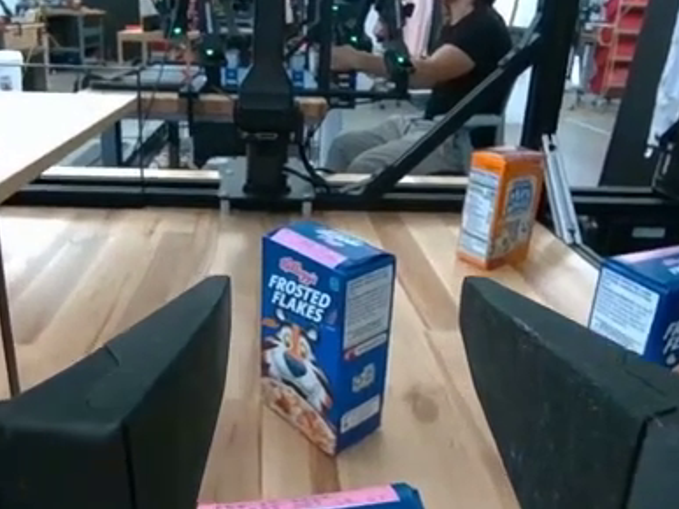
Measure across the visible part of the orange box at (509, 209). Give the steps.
Actual size: about 8.2 cm
Endpoints: (465, 201), (536, 215)
Size in pixels = sqrt((536 - 465)^2 + (215 - 201)^2) = 72 px
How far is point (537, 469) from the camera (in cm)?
7.9
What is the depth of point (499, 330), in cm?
8.9
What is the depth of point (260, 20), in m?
0.70
